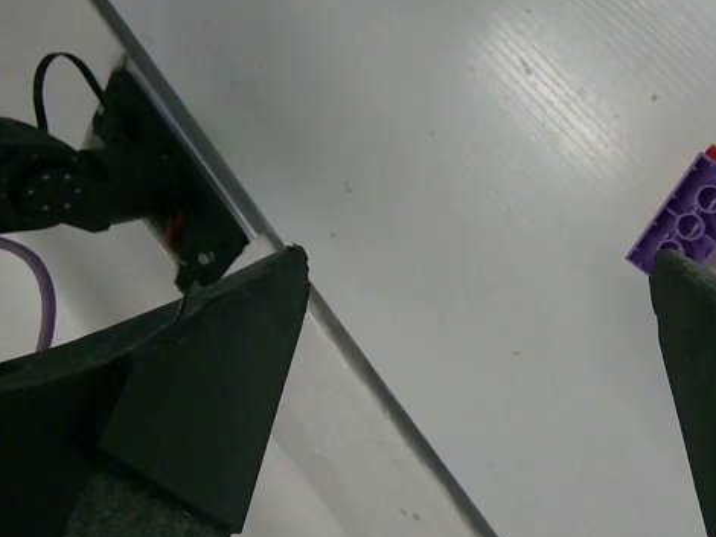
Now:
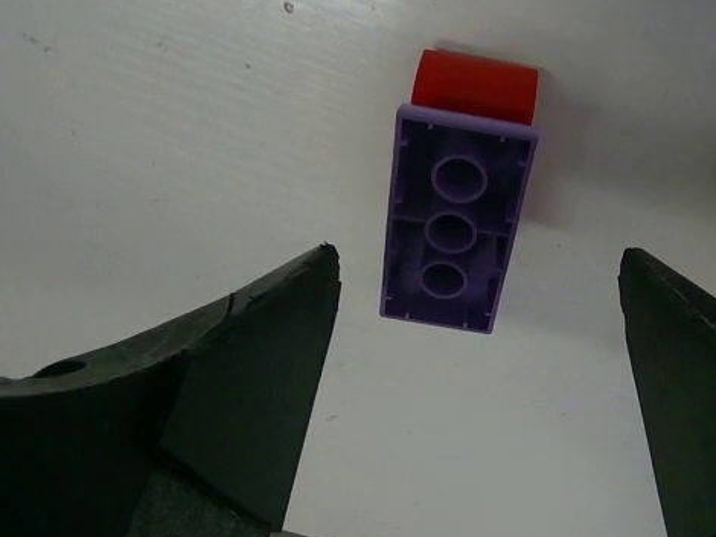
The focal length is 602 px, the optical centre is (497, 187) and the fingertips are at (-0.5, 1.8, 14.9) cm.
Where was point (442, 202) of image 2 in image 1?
[694, 208]
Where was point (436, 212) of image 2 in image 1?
[687, 212]
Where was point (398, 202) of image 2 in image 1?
[673, 197]
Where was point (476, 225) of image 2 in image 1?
[705, 227]
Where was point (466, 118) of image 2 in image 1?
out of view
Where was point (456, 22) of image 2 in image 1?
out of view
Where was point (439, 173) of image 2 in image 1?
[701, 191]
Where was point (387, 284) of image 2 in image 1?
[640, 241]
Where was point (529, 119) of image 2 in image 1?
out of view
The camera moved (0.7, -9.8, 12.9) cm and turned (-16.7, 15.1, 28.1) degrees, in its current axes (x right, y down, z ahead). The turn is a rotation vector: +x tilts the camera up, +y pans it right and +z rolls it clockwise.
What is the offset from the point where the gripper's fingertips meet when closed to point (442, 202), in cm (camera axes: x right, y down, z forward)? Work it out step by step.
In image 1: (694, 208)
Lens distortion: small
Without the rotation = (694, 208) rotated by (16.7, -15.1, -28.1) degrees = (483, -21)
Disparity in y = -21 - 202 = -223 px
Pixels from centre = -21 - 187 = -208 px
Depth = (focal length × move down - pixels from centre × move ahead) / disparity = (602 × (-9.8) - (-208) × 12.9) / (-223) = (-5899.6 - (-2683.2)) / (-223) = -3216.4 / (-223) = 14.4 cm
Right of the camera = (x - centre x) × depth / focal length = (442 - 497) × 14.4 / 602 = -1.3 cm
Down from the camera = (y - centre y) × depth / focal length = (202 - 187) × 14.4 / 602 = 0.4 cm
From the fingertips = (right, down, depth) - fingertips = (-1.3, 0.4, 14.4) - (-0.5, 1.8, 14.9) = (-0.8, -1.4, -0.5) cm
Between the fingers? maybe
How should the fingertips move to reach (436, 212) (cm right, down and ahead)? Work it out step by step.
In image 1: (687, 212)
Lens distortion: small
Without the rotation = (687, 212) rotated by (16.7, -15.1, -28.1) degrees = (479, -14)
Disparity in y = -14 - 212 = -226 px
Pixels from centre = -14 - 187 = -201 px
Depth = (focal length × move down - pixels from centre × move ahead) / disparity = (602 × (-9.8) - (-201) × 12.9) / (-226) = (-5899.6 - (-2592.9)) / (-226) = -3306.7 / (-226) = 14.6 cm
Right of the camera = (x - centre x) × depth / focal length = (436 - 497) × 14.6 / 602 = -1.5 cm
Down from the camera = (y - centre y) × depth / focal length = (212 - 187) × 14.6 / 602 = 0.6 cm
From the fingertips = (right, down, depth) - fingertips = (-1.5, 0.6, 14.6) - (-0.5, 1.8, 14.9) = (-1.0, -1.2, -0.3) cm
Between the fingers? maybe
